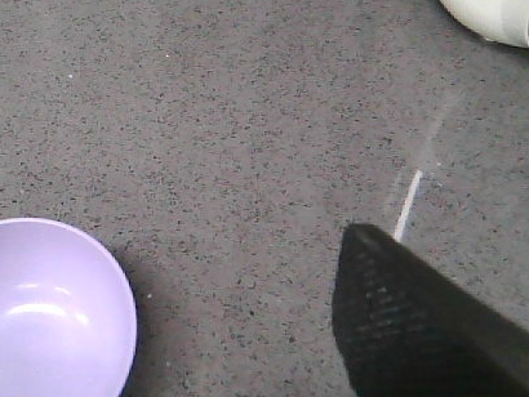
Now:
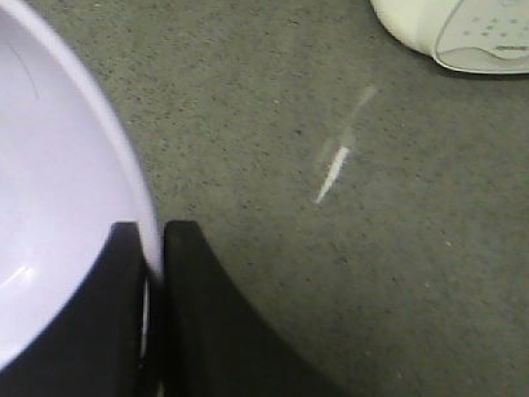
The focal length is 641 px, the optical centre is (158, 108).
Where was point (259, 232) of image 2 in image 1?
hidden
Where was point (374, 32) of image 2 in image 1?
[448, 31]
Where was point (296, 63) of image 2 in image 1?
[368, 69]
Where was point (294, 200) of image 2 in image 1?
[401, 215]
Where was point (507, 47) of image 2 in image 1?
out of view
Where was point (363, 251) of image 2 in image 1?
[498, 267]
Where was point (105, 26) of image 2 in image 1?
[148, 51]
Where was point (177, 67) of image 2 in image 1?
[235, 85]
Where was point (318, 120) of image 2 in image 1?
[407, 126]
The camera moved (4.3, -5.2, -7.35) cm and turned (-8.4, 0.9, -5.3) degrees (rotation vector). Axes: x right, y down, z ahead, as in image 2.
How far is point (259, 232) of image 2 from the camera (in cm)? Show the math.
Match in image 1: hidden, so can't triangulate
Depth by eye ≈ 50.5 cm
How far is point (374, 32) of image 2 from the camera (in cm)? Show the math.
Match in image 1: (448, 31)
Lens distortion: small
Without the rotation = (448, 31) rotated by (8.4, -0.9, 5.3) degrees = (454, -38)
Shift in x = 454 - 374 = 80 px
Pixels from centre = 454 - 158 = 296 px
Depth = (focal length * move right - pixels from centre * move ahead) / shift = (641 * 4.3 - 296 * (-7.35)) / 80 = (2756.3 - (-2175.6)) / 80 = 4931.9 / 80 = 61.6 cm
